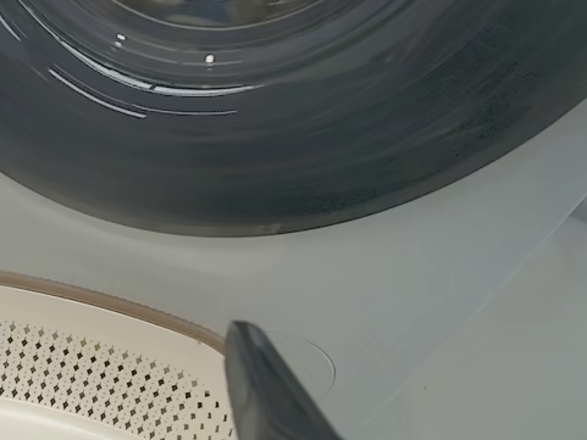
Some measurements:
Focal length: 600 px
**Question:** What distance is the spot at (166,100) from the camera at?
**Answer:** ~15 inches.

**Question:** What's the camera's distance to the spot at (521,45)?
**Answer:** ~13 inches.

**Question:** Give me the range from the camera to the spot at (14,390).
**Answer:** ~19 inches.

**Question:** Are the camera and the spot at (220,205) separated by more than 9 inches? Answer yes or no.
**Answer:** Yes.

